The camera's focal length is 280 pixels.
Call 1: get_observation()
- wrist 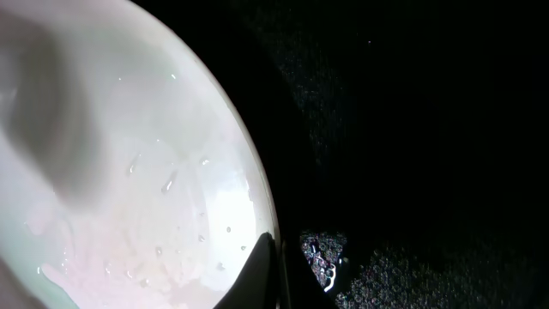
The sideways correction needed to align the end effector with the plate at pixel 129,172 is 0.061m left.
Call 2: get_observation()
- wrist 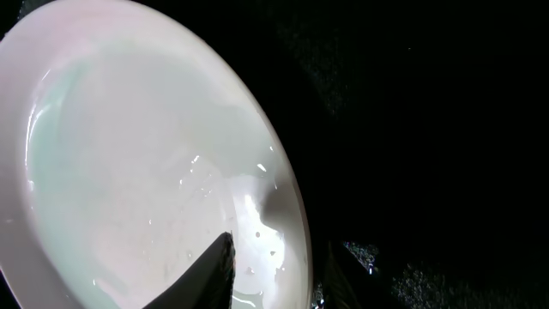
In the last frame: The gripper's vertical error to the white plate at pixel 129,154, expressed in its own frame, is 0.019m up.
